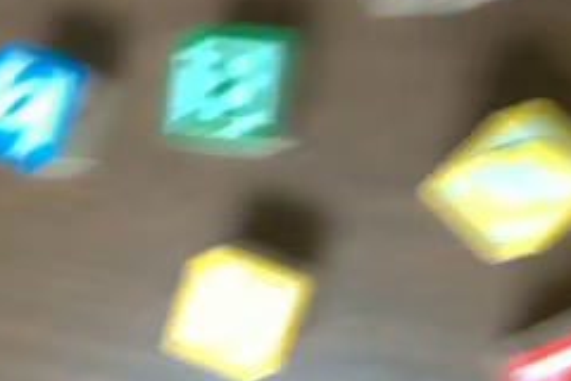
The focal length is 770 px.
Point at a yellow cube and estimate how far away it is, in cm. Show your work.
Pixel: (529, 175)
Edges: (474, 135), (565, 229)
Size in pixels = √((565 - 474)² + (229 - 135)²) = 131 px
Physical size ≈ 3.3 cm
Distance from the camera = focal length · physical size / size in pixels = 770 · 3.3 / 131 = 19.4 cm
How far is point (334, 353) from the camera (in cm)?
24.3
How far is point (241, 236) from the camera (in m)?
0.25
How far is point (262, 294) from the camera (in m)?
0.21
